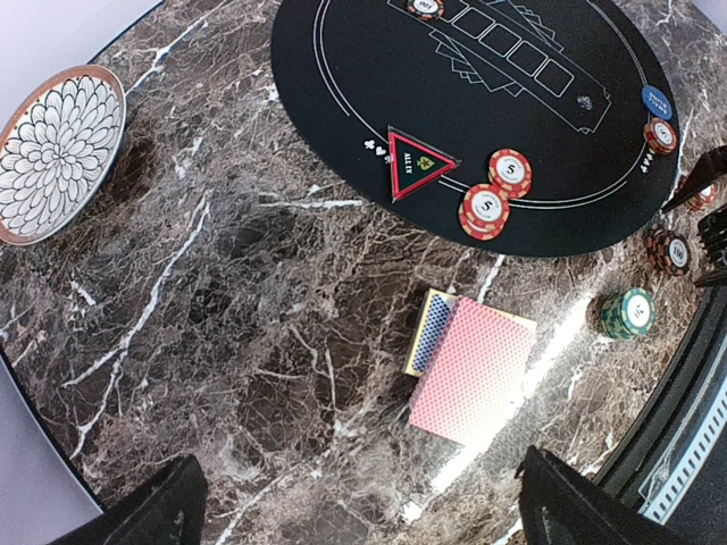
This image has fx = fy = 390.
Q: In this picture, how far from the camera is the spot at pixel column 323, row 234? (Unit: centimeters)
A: 31.3 cm
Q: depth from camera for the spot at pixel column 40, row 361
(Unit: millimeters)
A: 294 mm
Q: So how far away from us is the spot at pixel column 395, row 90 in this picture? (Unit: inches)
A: 13.2 in
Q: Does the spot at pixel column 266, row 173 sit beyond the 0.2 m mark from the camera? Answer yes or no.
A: yes
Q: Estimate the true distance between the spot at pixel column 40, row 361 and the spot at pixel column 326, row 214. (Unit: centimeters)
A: 32.1 cm
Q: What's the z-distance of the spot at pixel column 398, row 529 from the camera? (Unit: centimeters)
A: 26.8 cm
